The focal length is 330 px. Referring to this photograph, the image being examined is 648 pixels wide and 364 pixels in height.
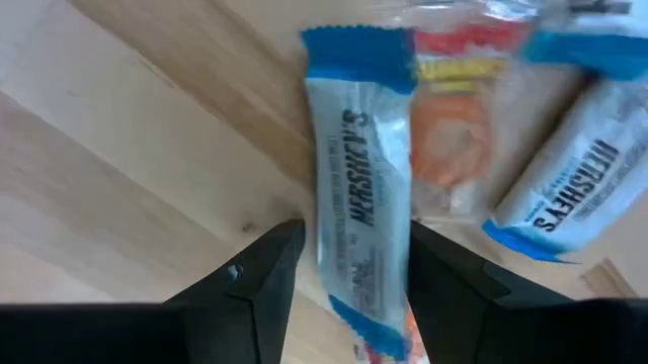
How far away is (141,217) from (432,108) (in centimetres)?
9.0

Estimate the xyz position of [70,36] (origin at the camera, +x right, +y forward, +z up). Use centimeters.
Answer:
(-6.0, 7.7, 3.4)

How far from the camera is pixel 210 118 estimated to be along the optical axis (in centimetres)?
8.7

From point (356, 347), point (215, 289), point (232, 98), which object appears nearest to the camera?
point (215, 289)

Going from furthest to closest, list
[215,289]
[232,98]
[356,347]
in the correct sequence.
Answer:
[356,347], [232,98], [215,289]

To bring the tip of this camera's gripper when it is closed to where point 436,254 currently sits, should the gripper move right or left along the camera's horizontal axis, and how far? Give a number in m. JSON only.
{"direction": "right", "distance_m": 0.017}

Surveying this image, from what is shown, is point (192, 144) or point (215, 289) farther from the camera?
point (192, 144)

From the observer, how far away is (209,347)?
3.9 cm

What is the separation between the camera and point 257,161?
9.3cm

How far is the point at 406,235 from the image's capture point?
0.087 meters

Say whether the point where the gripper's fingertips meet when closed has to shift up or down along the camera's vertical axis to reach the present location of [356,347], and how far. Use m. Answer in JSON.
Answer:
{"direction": "down", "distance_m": 0.046}

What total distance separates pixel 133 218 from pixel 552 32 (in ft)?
0.403

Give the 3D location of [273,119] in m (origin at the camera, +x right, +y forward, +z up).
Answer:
(-0.013, 0.089, 0.016)

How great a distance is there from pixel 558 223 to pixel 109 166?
0.129m

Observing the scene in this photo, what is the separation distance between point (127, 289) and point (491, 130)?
12.4cm

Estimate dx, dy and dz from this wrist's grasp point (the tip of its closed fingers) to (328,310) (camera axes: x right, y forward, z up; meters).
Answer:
(-0.009, 0.009, -0.029)

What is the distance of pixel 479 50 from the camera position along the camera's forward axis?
84 mm

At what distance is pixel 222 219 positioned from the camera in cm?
10.0

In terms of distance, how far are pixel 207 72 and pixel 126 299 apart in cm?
8.1

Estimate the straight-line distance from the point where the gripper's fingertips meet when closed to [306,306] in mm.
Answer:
32

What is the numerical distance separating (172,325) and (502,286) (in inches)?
2.34

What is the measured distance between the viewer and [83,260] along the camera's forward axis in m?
0.102

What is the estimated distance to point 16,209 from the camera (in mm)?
94

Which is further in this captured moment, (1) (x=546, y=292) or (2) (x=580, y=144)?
(2) (x=580, y=144)

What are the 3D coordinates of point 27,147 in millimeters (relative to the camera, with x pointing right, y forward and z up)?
(-78, 87, 8)

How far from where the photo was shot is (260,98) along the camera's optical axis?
3.39 inches
